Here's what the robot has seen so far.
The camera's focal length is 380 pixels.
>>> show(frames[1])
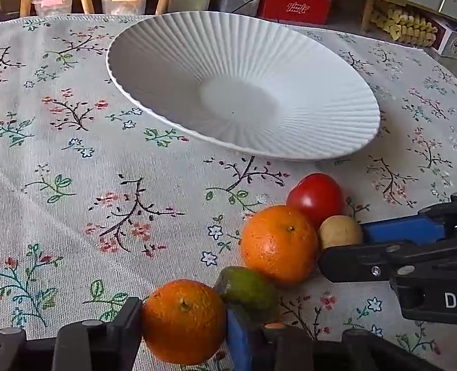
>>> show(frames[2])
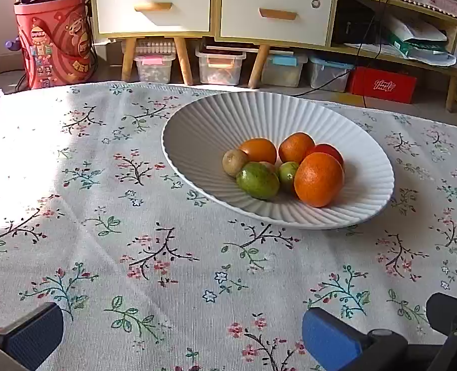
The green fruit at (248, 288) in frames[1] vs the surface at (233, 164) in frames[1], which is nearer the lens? The green fruit at (248, 288) in frames[1]
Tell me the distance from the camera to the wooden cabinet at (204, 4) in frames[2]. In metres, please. Around 1.083 m
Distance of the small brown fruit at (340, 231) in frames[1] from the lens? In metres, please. Around 0.192 m
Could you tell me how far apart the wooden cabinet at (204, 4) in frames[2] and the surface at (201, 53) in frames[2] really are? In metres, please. Around 0.196 m
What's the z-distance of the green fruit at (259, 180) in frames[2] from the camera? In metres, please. Around 0.290 m
